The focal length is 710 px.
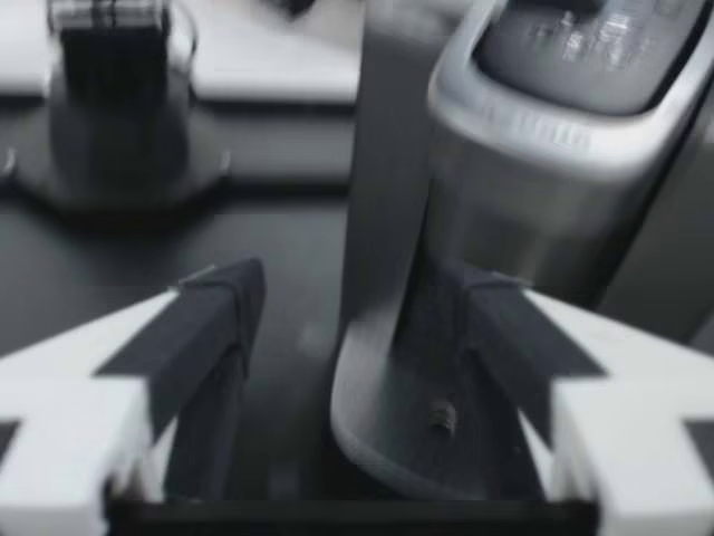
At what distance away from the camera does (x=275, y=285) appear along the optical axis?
610 millimetres

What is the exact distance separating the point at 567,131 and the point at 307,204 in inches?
17.18

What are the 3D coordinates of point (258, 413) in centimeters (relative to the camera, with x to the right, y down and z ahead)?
(-6.8, 9.7, 50.9)

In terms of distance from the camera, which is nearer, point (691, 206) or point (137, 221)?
point (691, 206)

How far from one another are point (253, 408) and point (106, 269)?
18.8cm

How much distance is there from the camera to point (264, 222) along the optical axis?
674 millimetres

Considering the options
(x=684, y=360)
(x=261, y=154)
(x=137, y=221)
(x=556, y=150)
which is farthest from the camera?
(x=261, y=154)

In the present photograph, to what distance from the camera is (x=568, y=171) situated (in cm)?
28.8

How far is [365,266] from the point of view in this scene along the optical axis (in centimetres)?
48.7

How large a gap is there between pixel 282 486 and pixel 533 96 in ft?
0.980

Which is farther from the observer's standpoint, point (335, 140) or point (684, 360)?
point (335, 140)

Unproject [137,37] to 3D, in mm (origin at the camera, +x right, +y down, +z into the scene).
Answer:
(-177, -198, 582)

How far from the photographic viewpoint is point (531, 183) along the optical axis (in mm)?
297

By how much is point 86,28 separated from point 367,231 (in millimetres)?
297

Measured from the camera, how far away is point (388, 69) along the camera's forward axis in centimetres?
38.4

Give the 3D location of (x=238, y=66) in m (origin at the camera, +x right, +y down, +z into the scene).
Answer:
(-0.146, -0.269, 0.900)

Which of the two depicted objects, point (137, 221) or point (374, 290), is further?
point (137, 221)

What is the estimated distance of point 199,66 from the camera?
2.902 feet

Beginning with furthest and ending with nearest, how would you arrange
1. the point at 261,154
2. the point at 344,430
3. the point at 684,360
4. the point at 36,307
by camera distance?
the point at 261,154
the point at 36,307
the point at 344,430
the point at 684,360

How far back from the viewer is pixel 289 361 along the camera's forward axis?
0.550 metres

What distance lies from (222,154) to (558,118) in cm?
46.6

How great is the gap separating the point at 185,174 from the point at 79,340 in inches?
23.89

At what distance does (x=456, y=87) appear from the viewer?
30.7 centimetres
